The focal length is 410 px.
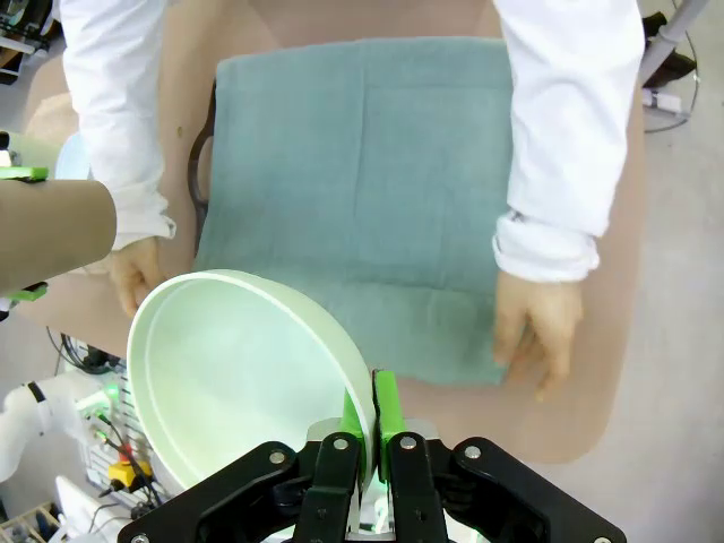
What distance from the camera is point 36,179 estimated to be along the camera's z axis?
0.206 m

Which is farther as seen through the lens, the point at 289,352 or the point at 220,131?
the point at 220,131

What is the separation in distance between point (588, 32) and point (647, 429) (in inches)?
55.50

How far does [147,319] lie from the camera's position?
15.0cm

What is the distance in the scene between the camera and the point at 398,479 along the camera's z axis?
9.1cm

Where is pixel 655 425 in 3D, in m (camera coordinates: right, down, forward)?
(1.012, 0.503, 1.105)

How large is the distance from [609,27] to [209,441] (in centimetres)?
33.5

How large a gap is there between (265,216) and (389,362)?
0.226 m

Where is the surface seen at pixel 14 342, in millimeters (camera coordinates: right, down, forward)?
(-2625, 462, 2260)

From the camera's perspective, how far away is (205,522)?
0.256 feet

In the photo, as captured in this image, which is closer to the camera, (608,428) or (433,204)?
(433,204)

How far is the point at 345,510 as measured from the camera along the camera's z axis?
3.16 inches

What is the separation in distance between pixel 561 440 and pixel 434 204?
11.72 inches

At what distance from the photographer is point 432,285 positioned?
0.427 metres

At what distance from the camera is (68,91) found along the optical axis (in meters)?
0.616

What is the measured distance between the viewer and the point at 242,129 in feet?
1.572
